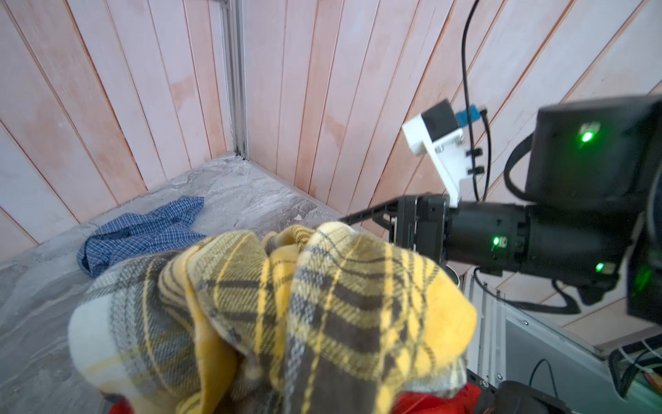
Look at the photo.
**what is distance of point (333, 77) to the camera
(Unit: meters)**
approx. 0.501 meters

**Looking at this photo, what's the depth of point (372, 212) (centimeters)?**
approx. 22.0 centimeters

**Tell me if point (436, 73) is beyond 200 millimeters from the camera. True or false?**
true

